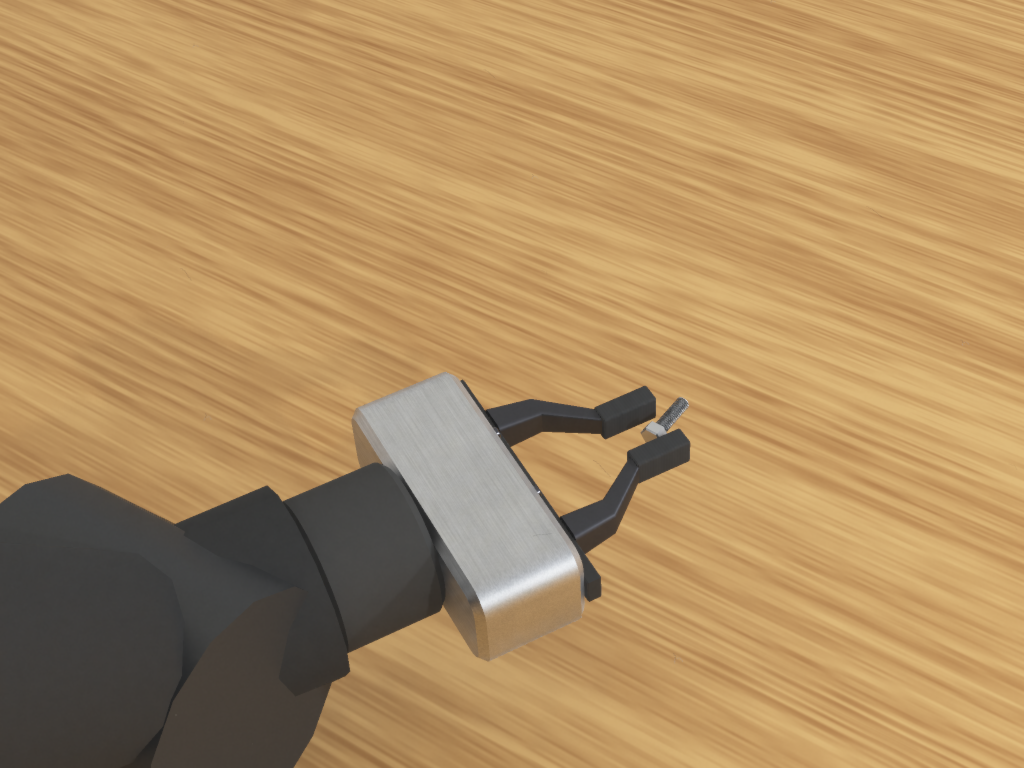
**Question:** I'd like the distance from the camera to point (838, 77). Report lengths in meters.
**Answer:** 1.172 meters

**Question:** The bolt at (665, 420) or point (203, 675): which one is nearer the camera?
**Answer:** point (203, 675)

**Question:** is point (281, 747) more distant from the lens than point (615, 572)
Reply YES or NO.
**Answer:** NO

**Question:** point (898, 173) vs point (302, 504), which is further away
**Answer:** point (898, 173)

**Question:** Compute the norm of the vector from point (898, 173) to the bolt at (665, 420). Report lengths in meters.
**Answer:** 0.393 meters

**Question:** Quick one: depth of point (91, 528) in meters?
**Answer:** 0.672 meters

**Question:** Work out how far point (281, 747) is from point (302, 504). Report lengths in meters.
**Answer:** 0.091 meters

